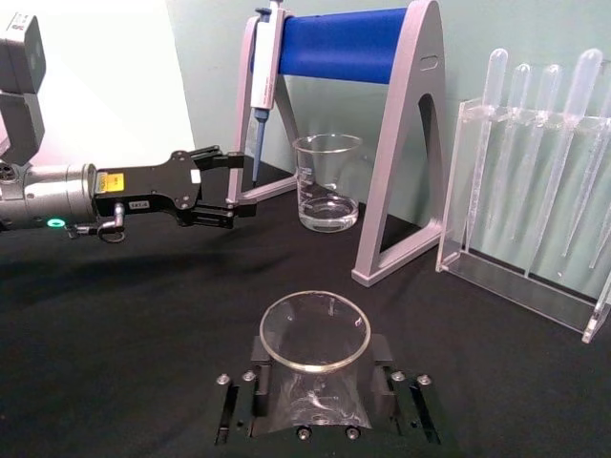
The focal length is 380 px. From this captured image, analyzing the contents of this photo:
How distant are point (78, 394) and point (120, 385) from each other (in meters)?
0.032

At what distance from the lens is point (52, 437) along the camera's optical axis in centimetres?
27.0

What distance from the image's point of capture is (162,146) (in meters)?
1.043

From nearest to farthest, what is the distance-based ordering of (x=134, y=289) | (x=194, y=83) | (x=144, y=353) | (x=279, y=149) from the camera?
1. (x=144, y=353)
2. (x=134, y=289)
3. (x=279, y=149)
4. (x=194, y=83)

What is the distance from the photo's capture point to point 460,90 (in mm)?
419

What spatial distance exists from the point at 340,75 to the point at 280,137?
1.053 ft

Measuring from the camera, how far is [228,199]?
0.606 m

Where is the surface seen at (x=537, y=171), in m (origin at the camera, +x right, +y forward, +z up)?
(0.233, 0.369, 0.058)

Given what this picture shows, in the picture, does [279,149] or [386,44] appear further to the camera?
[279,149]

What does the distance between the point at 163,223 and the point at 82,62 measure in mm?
568

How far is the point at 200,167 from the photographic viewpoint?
40.7 cm

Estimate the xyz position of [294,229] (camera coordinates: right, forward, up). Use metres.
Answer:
(-0.012, 0.532, 0.000)

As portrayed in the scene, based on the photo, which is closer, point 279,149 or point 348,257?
point 348,257

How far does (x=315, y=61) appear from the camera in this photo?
43.7 cm

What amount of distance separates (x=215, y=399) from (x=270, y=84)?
0.428 m

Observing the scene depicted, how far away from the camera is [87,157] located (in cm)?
95.4

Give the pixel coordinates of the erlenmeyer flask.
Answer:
[314, 329]

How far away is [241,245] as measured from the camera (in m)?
0.499
